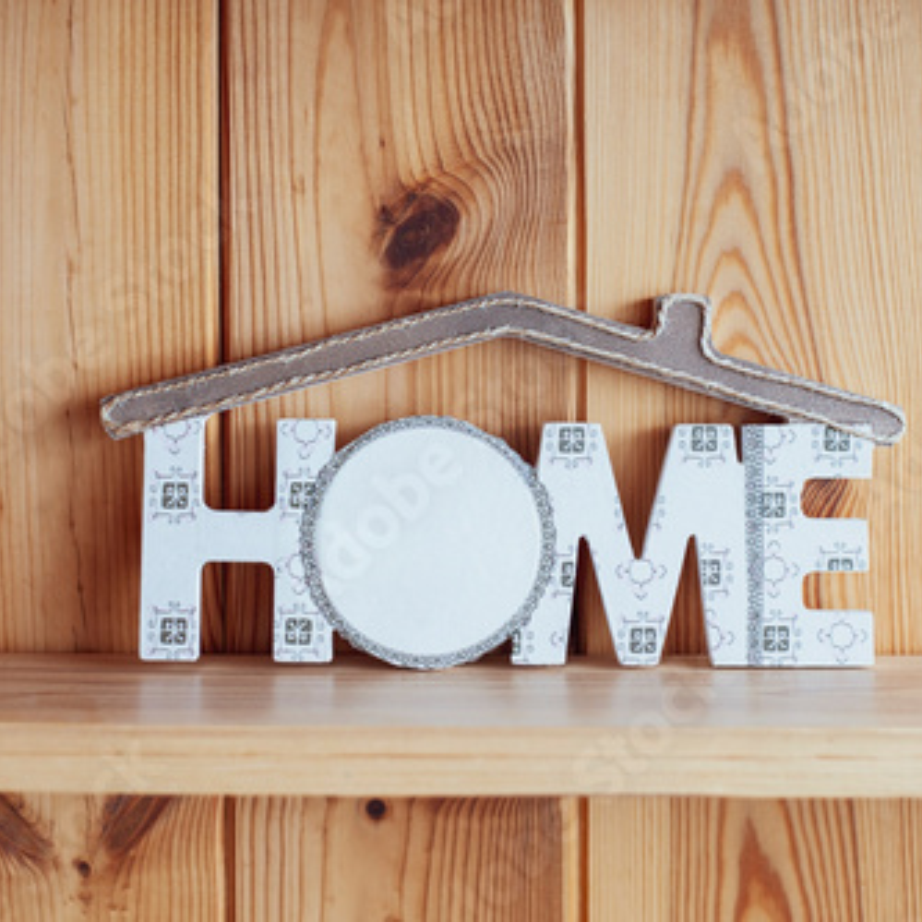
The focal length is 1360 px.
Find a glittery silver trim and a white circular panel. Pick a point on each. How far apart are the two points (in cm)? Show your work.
Glittery silver trim: at (377, 646), depth ≈ 50.2 cm
White circular panel: at (427, 541), depth ≈ 50.4 cm
Difference across the image ≈ 4.3 cm
Depth difference = 50.4 − 50.2 = 0.2 cm
Distance = √(difference across the image² + depth difference²) = √(4.3² + 0.2²) = 4.3 cm
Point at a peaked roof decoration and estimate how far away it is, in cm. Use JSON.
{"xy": [532, 325], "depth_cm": 51.7}
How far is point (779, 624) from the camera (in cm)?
51.1
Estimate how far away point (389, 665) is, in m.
0.51
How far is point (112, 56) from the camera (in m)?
0.54
